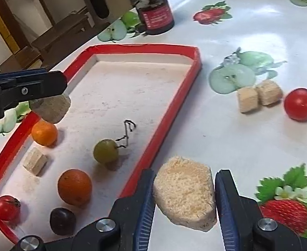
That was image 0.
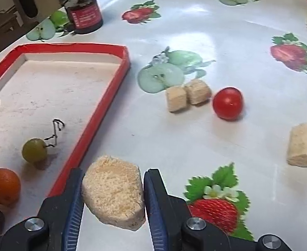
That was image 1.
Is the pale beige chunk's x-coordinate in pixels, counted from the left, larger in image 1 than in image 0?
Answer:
no
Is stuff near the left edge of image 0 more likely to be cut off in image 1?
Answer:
yes
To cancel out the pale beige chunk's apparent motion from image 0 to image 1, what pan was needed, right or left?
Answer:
left
